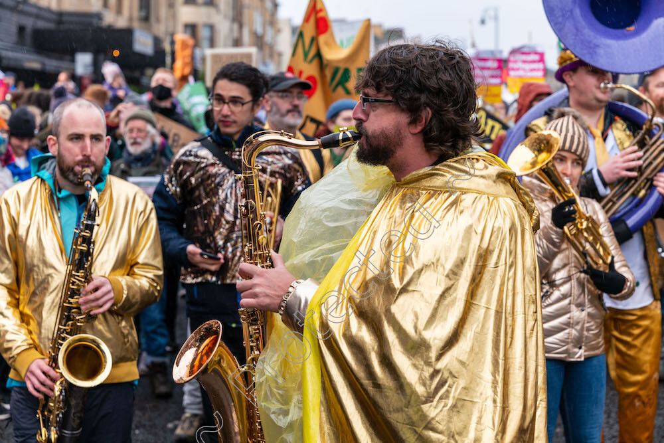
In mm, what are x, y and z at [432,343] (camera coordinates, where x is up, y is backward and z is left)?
(-347, -2053, -288)

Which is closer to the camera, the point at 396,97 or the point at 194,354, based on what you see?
the point at 396,97

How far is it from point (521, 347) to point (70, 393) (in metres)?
2.02

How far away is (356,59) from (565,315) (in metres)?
4.15

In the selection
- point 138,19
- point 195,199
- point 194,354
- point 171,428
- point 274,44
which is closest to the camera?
point 194,354

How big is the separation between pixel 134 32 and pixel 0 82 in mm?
15358

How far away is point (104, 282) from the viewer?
10.4 feet

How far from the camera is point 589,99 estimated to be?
14.0 ft

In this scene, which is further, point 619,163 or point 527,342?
point 619,163

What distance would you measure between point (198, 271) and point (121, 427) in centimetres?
89

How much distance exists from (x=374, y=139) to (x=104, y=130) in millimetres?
1669

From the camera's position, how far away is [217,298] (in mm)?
3777

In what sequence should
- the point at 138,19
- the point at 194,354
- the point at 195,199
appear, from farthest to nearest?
1. the point at 138,19
2. the point at 195,199
3. the point at 194,354

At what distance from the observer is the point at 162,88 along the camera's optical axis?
25.7 ft

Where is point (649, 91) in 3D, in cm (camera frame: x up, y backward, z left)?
(93, -515, -228)

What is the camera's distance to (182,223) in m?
4.10

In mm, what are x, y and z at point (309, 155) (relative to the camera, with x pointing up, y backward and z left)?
(478, -5219, 162)

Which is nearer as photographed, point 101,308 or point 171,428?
point 101,308

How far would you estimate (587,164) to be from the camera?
4203 millimetres

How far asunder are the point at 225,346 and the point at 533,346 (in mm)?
1195

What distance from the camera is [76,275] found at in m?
3.15

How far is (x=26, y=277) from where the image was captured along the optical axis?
3223 millimetres

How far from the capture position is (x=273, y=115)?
5430mm
